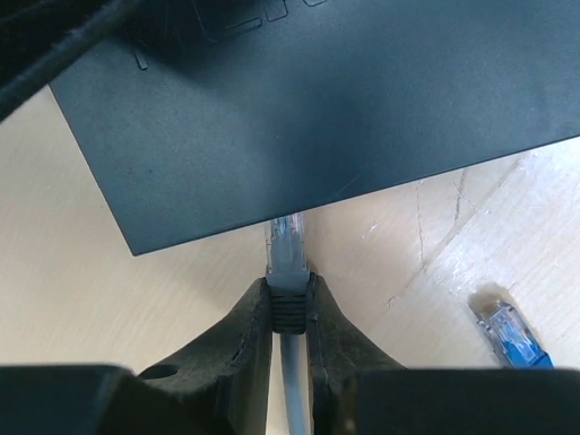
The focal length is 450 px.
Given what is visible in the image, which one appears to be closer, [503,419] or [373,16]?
[503,419]

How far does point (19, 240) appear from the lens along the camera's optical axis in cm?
16.3

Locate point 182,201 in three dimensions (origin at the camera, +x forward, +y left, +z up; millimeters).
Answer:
(119, 28, 4)

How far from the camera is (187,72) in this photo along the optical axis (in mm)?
105

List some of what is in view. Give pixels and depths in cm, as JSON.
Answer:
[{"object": "plug", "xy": [285, 251], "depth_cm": 13.9}]

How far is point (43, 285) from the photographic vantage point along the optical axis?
169mm

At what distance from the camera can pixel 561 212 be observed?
132 millimetres

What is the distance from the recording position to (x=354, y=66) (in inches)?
3.88

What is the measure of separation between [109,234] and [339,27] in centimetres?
10.6

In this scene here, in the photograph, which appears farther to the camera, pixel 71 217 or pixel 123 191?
pixel 71 217

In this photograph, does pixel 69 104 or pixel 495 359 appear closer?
pixel 69 104

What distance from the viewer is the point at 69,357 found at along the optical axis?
7.09 inches

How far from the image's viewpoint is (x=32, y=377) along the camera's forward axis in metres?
0.035

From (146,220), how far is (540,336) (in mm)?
133

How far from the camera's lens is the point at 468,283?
0.145m

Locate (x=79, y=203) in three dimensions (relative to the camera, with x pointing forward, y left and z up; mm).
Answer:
(154, 72, 5)

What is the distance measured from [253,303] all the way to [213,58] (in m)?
0.061

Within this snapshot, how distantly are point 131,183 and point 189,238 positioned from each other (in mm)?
21
